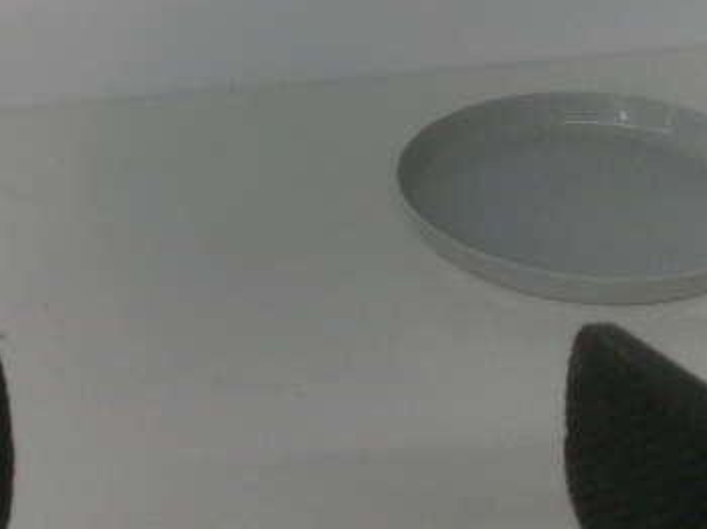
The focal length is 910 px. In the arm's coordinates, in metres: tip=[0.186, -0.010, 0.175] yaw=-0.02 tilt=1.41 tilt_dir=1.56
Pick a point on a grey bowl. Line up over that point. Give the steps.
Grey bowl: at (602, 198)
Going straight down, the gripper lands: below the picture
Gap right in the picture: about 0.169 m
Gap up in the picture: about 0.319 m
Picture right, in the arm's axes = (cos(yaw), sin(yaw)) = (cos(-0.02), sin(-0.02)) = (1.000, -0.020)
Picture up, in the arm's axes = (-sin(yaw), cos(yaw)) = (0.020, 1.000)
Move = gap right * picture right + gap up * picture up = 0.169 * (1.000, -0.020) + 0.319 * (0.020, 1.000) = (0.175, 0.316) m
Target = tip + move = (0.186, -0.010) + (0.175, 0.316) = (0.361, 0.306) m
Length of the move = sqrt(0.175^2 + 0.316^2) = 0.361 m
Lined up before moving (within 0.02 m)? 0.361 >= 0.02, so no
